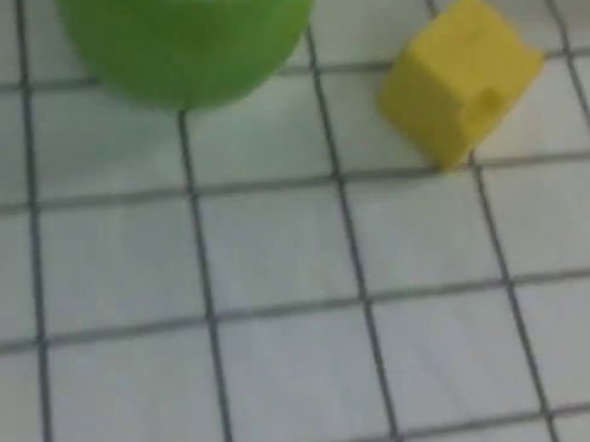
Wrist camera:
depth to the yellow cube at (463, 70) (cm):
33.7
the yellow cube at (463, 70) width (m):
0.048
